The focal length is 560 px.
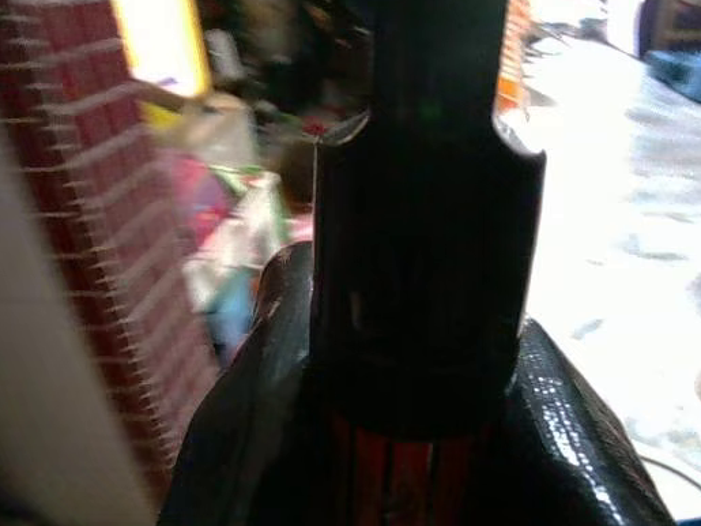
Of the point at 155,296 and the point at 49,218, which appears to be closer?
the point at 49,218

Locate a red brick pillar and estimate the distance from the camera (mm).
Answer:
[61, 215], 549 mm

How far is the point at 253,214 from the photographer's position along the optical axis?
3.550 ft

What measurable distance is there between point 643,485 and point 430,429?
22 millimetres

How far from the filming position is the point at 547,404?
0.061m

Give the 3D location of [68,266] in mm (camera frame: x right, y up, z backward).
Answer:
(-296, -3, -581)

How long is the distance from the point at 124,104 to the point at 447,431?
628 millimetres

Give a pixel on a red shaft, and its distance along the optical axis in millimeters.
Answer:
[399,514], 66 millimeters

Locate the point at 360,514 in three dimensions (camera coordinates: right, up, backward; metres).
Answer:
(0.001, -0.031, -0.068)

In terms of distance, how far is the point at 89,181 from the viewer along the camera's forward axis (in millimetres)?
549

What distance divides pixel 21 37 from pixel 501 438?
0.531 m

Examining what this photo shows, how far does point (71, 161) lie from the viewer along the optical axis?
52.2cm

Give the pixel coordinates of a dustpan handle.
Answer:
(417,215)

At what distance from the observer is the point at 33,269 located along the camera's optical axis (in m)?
0.603

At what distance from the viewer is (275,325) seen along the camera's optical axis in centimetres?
7.0

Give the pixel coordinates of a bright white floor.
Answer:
[645,215]

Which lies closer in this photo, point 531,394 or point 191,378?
point 531,394

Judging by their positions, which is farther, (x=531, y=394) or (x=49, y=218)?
(x=49, y=218)

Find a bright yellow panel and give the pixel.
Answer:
(153, 11)

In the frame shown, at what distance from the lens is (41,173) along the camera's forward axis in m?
0.527

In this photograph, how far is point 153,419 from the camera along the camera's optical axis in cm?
69.7

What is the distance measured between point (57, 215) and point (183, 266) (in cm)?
21.2
